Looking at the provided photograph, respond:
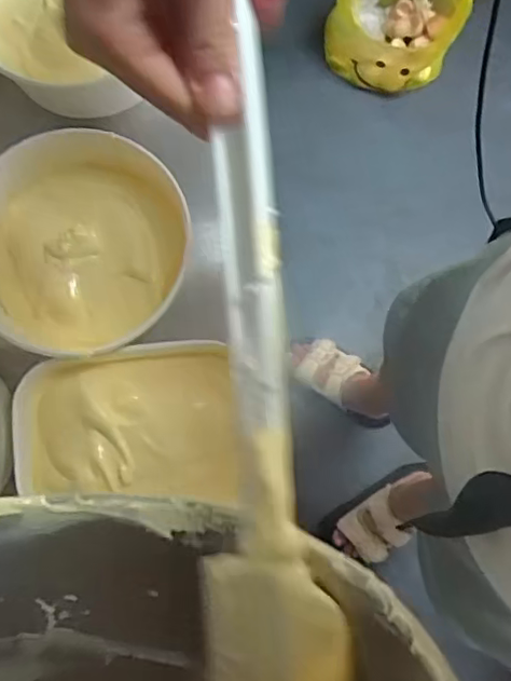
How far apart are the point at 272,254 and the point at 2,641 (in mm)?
206

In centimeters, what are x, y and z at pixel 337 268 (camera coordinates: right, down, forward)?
(16.6, -14.6, 127.0)

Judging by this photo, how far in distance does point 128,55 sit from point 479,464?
271mm

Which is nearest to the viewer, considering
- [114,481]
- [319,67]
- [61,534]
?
[61,534]

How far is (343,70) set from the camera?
1.232 meters

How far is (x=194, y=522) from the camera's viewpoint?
274 mm

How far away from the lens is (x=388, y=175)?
1.272 m

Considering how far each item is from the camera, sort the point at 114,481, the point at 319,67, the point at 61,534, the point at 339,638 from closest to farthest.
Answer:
the point at 339,638
the point at 61,534
the point at 114,481
the point at 319,67

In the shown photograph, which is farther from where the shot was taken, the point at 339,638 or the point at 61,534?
the point at 61,534

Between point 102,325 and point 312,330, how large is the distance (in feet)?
2.795

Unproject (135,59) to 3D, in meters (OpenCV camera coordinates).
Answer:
(-0.040, -0.093, 0.208)

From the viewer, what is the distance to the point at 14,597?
27.8cm

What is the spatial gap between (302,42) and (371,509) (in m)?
0.871

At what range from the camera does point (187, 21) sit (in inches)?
8.00

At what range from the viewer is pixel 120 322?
0.463 m

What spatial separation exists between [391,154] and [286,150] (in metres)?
0.225

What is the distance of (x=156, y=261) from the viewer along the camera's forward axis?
470 mm

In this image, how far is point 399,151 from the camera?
1.274 m

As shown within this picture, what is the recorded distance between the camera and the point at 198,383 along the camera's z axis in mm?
453

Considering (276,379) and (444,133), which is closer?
(276,379)

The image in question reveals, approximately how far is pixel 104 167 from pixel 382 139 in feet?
3.009

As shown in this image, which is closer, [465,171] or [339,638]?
[339,638]

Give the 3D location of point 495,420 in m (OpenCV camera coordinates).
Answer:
(0.131, 0.043, 0.345)
